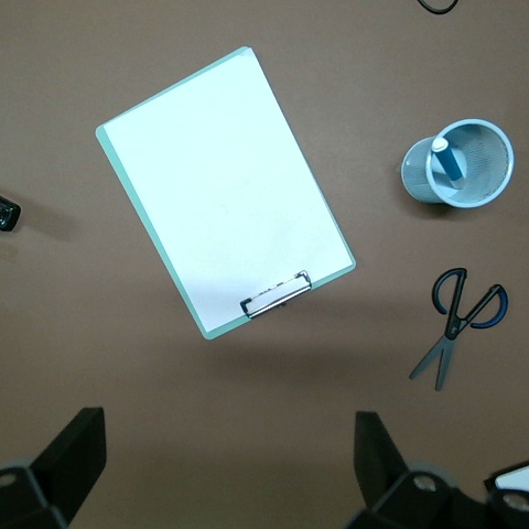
In the plane normal to the approach direction, the tool must move to align with the blue marker by 7 inches right and 6 inches up.
The axial distance from the jaws to the blue marker is 10 inches.
